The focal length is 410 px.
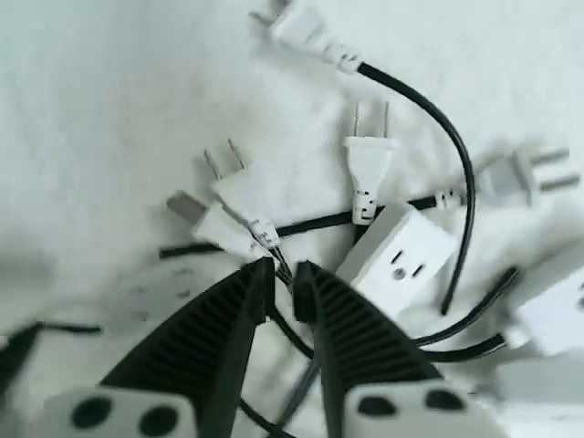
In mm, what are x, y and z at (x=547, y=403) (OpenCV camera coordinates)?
(96, 72, 160)

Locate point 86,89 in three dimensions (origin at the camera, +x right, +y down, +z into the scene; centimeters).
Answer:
(-10.3, -6.2, 19.9)

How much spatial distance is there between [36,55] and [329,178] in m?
0.15

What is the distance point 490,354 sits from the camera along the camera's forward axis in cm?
19.1

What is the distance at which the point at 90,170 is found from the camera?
0.668 ft

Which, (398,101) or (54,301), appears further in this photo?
(54,301)

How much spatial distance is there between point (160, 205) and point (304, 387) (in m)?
0.11

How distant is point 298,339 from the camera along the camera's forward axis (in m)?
0.20

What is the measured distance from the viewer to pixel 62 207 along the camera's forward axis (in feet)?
0.68

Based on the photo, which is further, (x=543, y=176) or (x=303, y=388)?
(x=303, y=388)

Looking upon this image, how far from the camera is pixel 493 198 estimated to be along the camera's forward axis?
175 millimetres

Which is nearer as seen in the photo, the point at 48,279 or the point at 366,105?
the point at 366,105

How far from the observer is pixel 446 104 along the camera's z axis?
7.02 inches

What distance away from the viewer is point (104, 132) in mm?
200

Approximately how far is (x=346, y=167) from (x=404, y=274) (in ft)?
0.18

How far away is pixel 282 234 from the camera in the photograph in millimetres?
193

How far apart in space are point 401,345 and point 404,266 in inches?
3.00

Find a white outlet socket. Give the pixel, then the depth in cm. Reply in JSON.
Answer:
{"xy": [401, 256], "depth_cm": 16.5}

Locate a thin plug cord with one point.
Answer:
(282,262)
